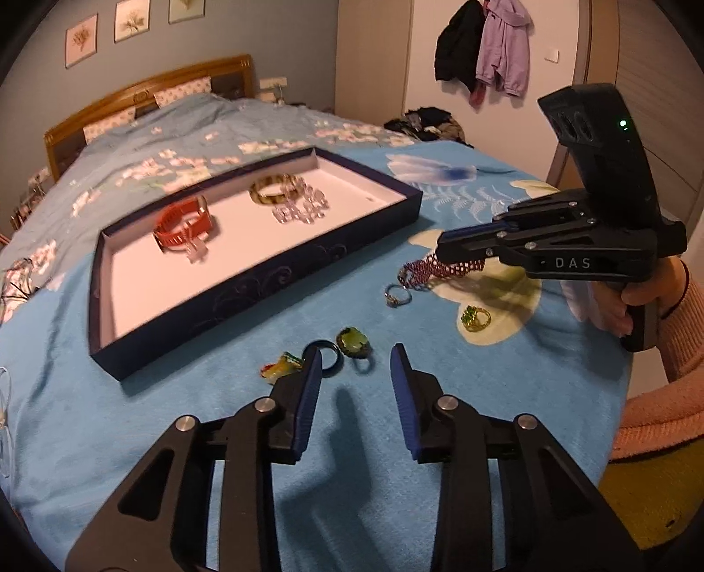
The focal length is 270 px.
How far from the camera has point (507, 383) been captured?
0.460 feet

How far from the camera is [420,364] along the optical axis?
0.151m

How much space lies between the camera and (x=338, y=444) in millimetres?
117

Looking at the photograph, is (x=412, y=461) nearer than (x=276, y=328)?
Yes

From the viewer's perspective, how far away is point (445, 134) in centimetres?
142.6

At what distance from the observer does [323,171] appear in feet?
1.120

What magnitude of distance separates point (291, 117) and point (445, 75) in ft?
3.391

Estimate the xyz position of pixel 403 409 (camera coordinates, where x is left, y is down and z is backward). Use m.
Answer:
(-0.017, 0.045, -0.089)

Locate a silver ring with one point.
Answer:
(396,296)

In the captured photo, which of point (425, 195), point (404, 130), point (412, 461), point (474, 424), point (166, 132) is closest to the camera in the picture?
point (474, 424)

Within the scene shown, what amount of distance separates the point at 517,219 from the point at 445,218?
10.6cm

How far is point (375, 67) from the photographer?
168.9 cm

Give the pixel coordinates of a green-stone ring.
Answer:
(352,343)

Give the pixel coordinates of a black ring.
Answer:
[328,351]

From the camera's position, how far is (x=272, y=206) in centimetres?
27.0

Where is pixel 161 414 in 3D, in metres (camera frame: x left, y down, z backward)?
(0.111, 0.075, -0.112)

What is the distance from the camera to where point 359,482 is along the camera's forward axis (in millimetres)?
102

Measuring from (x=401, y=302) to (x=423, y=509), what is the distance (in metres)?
0.132

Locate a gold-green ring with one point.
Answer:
[475,317]

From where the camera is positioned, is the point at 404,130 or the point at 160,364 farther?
the point at 404,130

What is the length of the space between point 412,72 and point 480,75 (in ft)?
2.206
